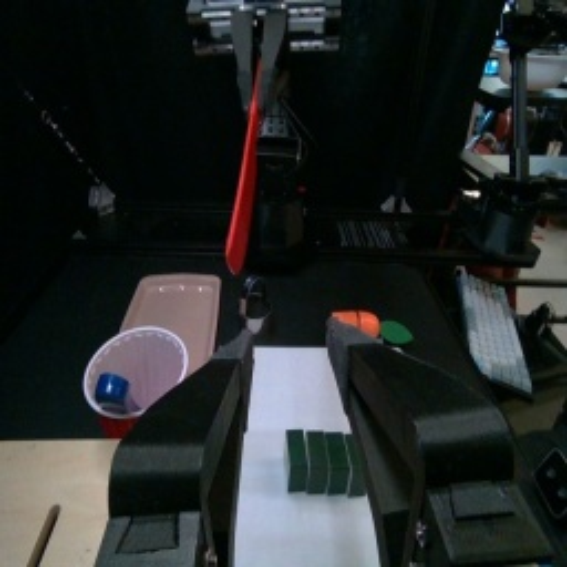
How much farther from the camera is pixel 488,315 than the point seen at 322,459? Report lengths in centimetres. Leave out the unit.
38.0
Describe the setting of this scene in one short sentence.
It is a robot workspace with a dark tabletop and black curtains behind it.
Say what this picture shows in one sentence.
A robot gripper reaches over a work surface with green blocks on a white strip, a cup with a blue object inside, a pinkish tray and a toy carrot, while another gripper holds a long red object in the background.
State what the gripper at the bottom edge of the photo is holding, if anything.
Nothing, its jaws are open
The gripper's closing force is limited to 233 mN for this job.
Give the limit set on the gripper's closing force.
233 mN
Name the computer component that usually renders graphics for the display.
The graphics processing unit (GPU)
